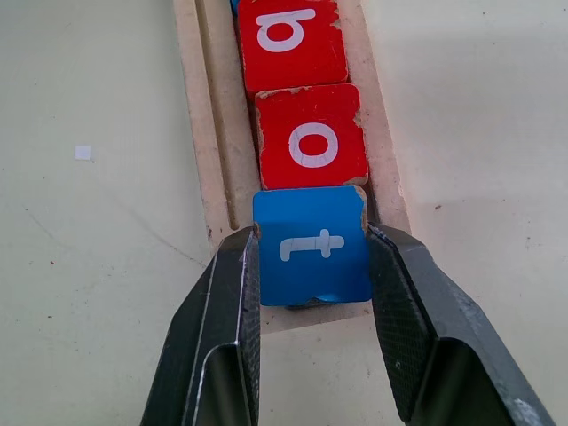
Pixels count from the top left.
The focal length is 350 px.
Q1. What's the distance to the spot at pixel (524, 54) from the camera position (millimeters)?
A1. 119 millimeters, roughly.

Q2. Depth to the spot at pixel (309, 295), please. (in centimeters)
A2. 10 centimeters, roughly.

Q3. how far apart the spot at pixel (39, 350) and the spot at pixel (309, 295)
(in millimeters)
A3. Just about 92 millimeters.

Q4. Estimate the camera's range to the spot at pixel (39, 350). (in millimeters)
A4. That's 113 millimeters.

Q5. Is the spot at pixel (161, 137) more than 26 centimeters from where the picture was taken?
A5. No

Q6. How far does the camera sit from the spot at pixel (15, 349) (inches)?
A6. 4 inches, roughly.

